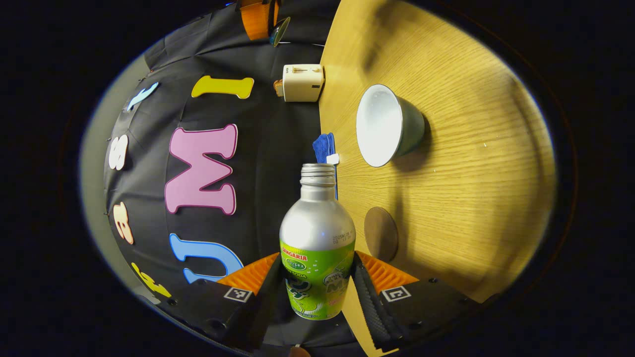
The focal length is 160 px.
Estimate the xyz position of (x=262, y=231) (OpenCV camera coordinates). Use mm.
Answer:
(-197, 191, 496)

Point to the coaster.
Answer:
(381,233)

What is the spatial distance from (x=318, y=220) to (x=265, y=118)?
593 millimetres

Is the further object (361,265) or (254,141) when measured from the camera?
(254,141)

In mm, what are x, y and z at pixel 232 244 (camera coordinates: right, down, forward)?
(-305, 247, 453)

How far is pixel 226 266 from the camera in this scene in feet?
1.40

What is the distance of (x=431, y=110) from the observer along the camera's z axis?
0.322ft

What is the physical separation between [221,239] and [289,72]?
2.359 feet

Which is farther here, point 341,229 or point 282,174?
point 282,174

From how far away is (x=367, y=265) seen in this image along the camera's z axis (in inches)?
4.10

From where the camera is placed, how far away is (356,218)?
0.952ft

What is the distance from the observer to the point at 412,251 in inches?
5.20

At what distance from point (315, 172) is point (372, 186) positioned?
0.488 feet

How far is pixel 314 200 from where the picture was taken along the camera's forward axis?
0.11 meters

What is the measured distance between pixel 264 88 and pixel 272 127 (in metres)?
0.24

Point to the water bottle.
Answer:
(318, 247)

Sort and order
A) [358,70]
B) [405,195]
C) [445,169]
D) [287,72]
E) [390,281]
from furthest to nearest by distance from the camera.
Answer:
[287,72] → [358,70] → [405,195] → [445,169] → [390,281]

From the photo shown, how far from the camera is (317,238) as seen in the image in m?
0.09

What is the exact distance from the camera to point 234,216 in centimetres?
47.0

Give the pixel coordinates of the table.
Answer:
(471,163)

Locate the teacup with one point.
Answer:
(389, 124)
